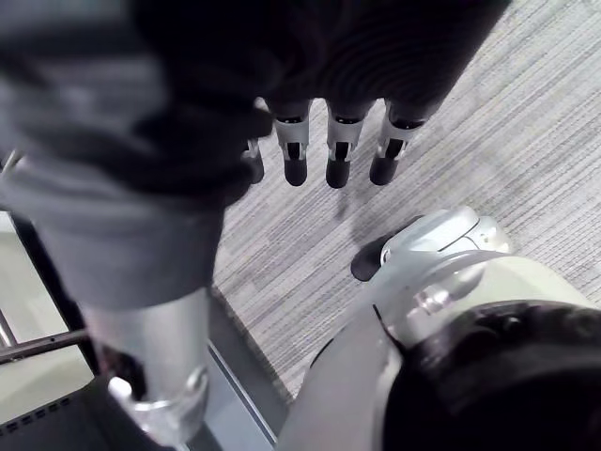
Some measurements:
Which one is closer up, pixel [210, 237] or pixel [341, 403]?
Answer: Going with pixel [210, 237].
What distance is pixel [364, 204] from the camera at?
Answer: The depth is 60.7 centimeters.
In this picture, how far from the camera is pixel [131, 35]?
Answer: Close to 4.1 centimeters.
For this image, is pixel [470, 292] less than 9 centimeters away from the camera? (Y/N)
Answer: N
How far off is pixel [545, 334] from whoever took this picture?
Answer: 9.2 centimeters.
